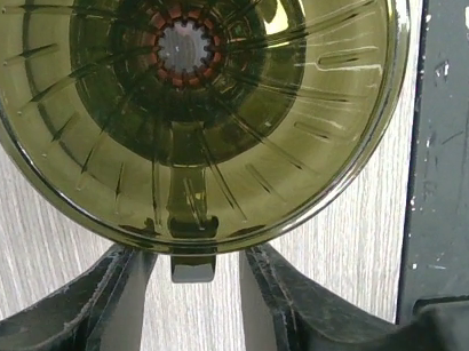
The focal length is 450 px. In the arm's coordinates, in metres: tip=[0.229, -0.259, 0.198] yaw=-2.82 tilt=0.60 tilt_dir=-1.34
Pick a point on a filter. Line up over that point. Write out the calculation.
Filter: at (190, 73)
Where the gripper would land: (195, 244)
Offset right in the image ≈ 0.000 m
Offset up in the image ≈ 0.054 m
Image right, in the arm's axes = (cos(yaw), sin(yaw)) = (cos(-2.82), sin(-2.82)) = (-0.949, -0.316)
Image up, in the arm's axes = (-sin(yaw), cos(yaw)) = (0.316, -0.949)
Move = offset right × image right + offset up × image up = 0.000 × (-0.949, -0.316) + 0.054 × (0.316, -0.949) = (0.017, -0.051) m
Goal = tip + move = (0.229, -0.259) + (0.017, -0.051) = (0.246, -0.310) m
Length of the move = √(0.017² + (-0.051)²) = 0.054 m
Lined up before the move (within 0.02 m)? 0.054 ≥ 0.02, so no
